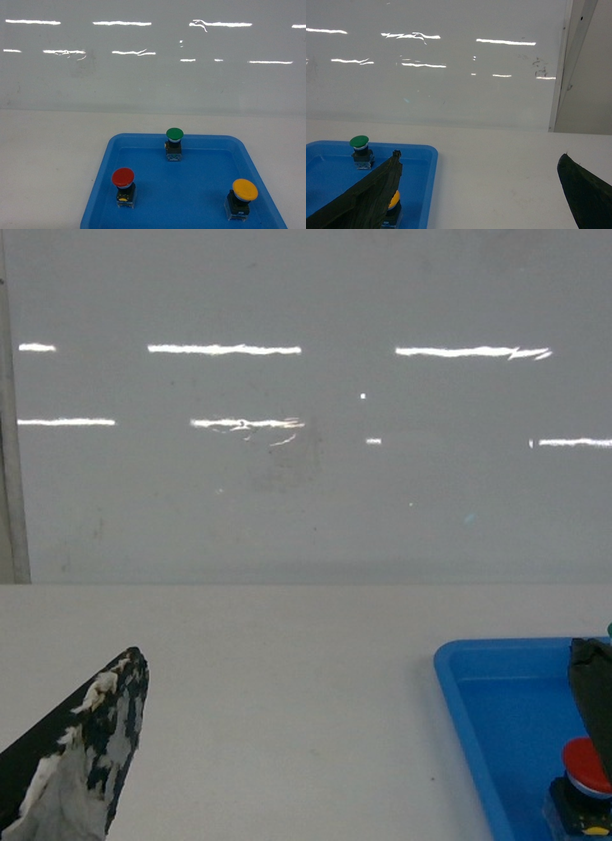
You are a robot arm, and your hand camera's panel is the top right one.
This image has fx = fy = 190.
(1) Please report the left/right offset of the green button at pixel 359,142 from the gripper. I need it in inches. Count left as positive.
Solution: 8.9
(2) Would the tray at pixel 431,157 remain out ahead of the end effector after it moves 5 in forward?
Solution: yes
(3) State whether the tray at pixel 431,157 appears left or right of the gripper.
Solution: left
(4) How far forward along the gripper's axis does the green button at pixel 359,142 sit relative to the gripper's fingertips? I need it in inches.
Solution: 9.5
